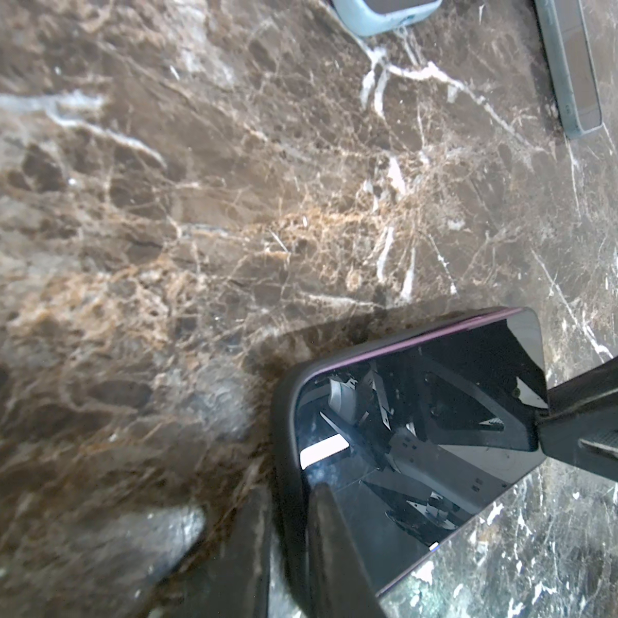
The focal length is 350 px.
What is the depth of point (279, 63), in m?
0.12
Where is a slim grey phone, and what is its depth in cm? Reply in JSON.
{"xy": [396, 417], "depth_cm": 11.7}
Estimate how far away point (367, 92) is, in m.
0.14
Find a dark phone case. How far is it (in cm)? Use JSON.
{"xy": [293, 507], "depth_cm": 9.4}
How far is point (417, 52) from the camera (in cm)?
17.0
